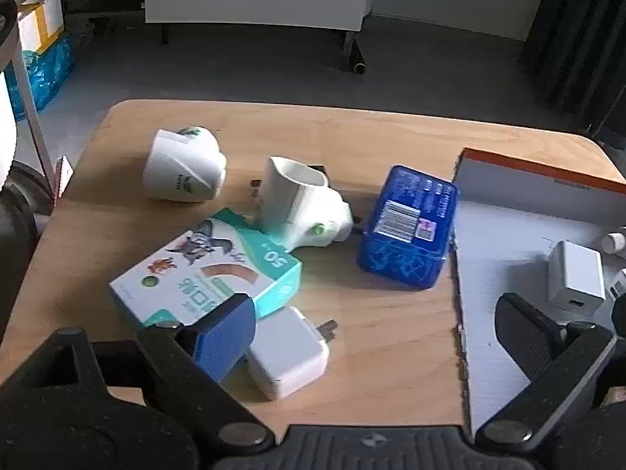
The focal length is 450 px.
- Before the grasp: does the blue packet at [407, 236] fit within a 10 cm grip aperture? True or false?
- true
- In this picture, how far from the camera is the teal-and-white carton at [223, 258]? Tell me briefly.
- 25.1 cm, roughly.
